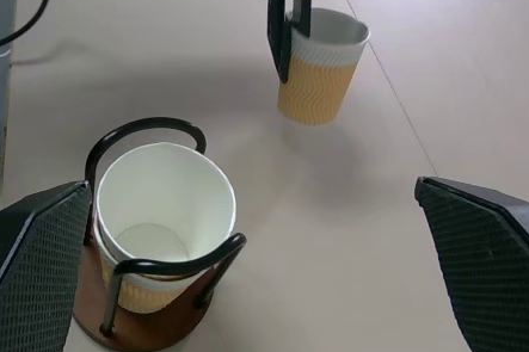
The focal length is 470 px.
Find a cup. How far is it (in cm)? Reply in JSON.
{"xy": [326, 55], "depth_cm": 37.3}
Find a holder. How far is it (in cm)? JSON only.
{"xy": [120, 329], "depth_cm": 30.4}
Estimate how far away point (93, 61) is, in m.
0.445
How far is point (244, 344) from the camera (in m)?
0.326
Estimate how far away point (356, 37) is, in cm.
39.5
